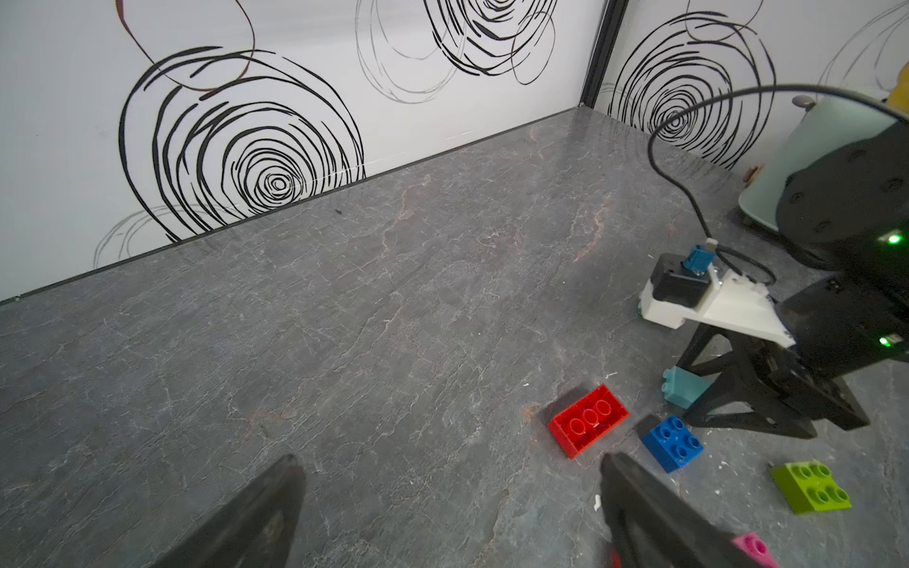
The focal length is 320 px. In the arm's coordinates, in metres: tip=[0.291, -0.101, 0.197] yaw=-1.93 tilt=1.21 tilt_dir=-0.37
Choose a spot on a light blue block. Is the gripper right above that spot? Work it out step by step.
Light blue block: at (686, 385)
Where the gripper would land: (443, 546)
Gap right in the picture: about 0.234 m
Gap up in the picture: about 0.114 m
Picture right, in the arm's axes = (cos(yaw), sin(yaw)) = (cos(-1.93), sin(-1.93)) = (-0.352, -0.936)
Picture up, in the arm's axes = (-sin(yaw), cos(yaw)) = (0.936, -0.352)
Move = gap right * picture right + gap up * picture up = 0.234 * (-0.352, -0.936) + 0.114 * (0.936, -0.352) = (0.024, -0.259) m
Target = tip + move = (0.291, -0.101) + (0.024, -0.259) = (0.315, -0.360) m
Distance to move = sqrt(0.024^2 + (-0.259)^2) = 0.260 m
Lined up (within 0.02 m)? 0.260 >= 0.02, so no
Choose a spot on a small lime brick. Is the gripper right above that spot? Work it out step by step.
Small lime brick: at (806, 483)
Where the gripper would land: (443, 546)
Gap right in the picture: about 0.290 m
Gap up in the picture: about 0.035 m
Picture right, in the arm's axes = (cos(yaw), sin(yaw)) = (cos(-1.93), sin(-1.93)) = (-0.352, -0.936)
Picture up, in the arm's axes = (-sin(yaw), cos(yaw)) = (0.936, -0.352)
Move = gap right * picture right + gap up * picture up = 0.290 * (-0.352, -0.936) + 0.035 * (0.936, -0.352) = (-0.069, -0.284) m
Target = tip + move = (0.291, -0.101) + (-0.069, -0.284) = (0.222, -0.385) m
Distance to move = sqrt((-0.069)^2 + (-0.284)^2) = 0.292 m
Lined up (within 0.02 m)? 0.292 >= 0.02, so no
